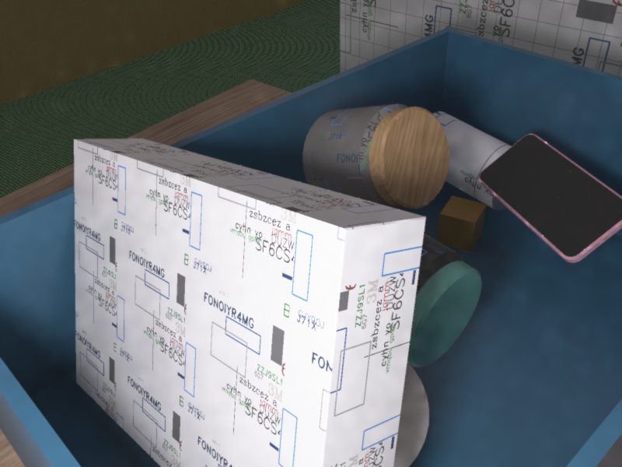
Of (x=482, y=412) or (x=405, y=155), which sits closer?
(x=405, y=155)

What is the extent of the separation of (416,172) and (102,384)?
29.0 centimetres

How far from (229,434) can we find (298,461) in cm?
6.0

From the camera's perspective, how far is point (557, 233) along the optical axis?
1.853ft

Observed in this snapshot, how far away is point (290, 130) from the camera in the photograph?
0.628m

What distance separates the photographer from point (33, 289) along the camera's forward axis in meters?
0.501

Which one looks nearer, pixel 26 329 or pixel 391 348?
pixel 391 348

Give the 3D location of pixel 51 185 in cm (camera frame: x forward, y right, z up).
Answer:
(82.0, -33.4, 6.2)

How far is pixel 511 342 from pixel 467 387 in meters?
0.071

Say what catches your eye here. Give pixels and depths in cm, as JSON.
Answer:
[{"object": "jar", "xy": [379, 155], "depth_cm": 45.9}, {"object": "phone", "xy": [554, 197], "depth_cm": 58.6}, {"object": "block", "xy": [461, 223], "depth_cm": 66.7}, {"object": "box", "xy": [239, 310], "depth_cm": 34.1}]

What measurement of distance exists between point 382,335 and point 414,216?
0.060 metres

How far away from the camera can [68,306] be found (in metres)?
0.532

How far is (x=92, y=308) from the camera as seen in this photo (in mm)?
489

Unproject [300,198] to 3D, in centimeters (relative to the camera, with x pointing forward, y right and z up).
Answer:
(33.2, -0.5, 1.8)

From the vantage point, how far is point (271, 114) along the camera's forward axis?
601mm

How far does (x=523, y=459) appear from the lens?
18.98 inches

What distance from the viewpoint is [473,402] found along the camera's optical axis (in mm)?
525
